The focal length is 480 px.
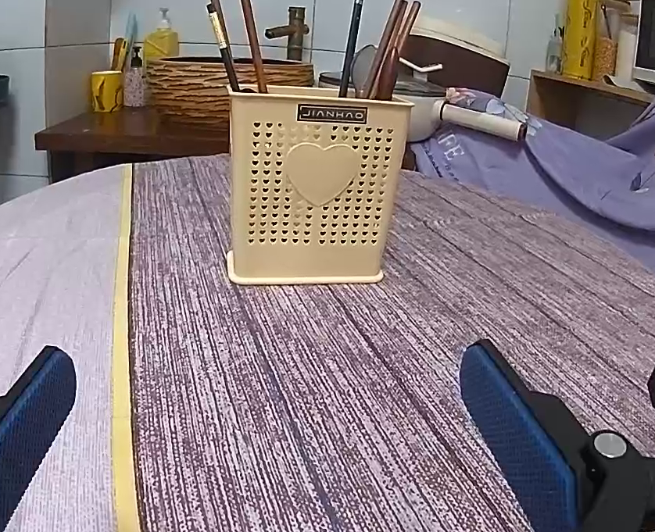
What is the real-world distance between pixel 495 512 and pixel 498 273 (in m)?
0.285

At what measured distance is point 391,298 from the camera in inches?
15.45

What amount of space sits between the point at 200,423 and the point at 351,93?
0.294m

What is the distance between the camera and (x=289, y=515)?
0.198 metres

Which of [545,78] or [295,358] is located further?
[545,78]

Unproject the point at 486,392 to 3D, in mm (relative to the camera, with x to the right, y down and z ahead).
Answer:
(37, 29, 103)

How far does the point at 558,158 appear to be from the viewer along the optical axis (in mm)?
860

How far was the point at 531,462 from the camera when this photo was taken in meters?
0.081

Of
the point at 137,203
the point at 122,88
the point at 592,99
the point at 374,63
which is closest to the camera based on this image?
the point at 374,63

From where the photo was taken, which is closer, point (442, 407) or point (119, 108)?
point (442, 407)

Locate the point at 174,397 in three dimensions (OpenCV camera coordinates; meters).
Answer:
(-0.086, 0.077, 0.259)

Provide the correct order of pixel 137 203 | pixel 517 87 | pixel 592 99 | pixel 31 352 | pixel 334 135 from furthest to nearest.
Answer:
pixel 517 87
pixel 592 99
pixel 137 203
pixel 334 135
pixel 31 352

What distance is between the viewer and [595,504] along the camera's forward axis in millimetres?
61

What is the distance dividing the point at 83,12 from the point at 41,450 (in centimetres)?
122.5

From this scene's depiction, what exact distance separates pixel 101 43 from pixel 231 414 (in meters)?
1.232

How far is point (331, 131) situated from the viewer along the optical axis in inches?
13.57

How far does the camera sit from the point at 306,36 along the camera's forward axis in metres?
1.225

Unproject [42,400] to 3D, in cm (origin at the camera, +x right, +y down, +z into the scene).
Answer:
(-6.0, 3.1, 8.8)

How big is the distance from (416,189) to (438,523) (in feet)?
1.773

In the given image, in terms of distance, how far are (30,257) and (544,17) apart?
59.03 inches

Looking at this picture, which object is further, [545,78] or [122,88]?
[545,78]

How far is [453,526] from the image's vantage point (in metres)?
0.198

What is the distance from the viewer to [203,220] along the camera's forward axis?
1.637ft
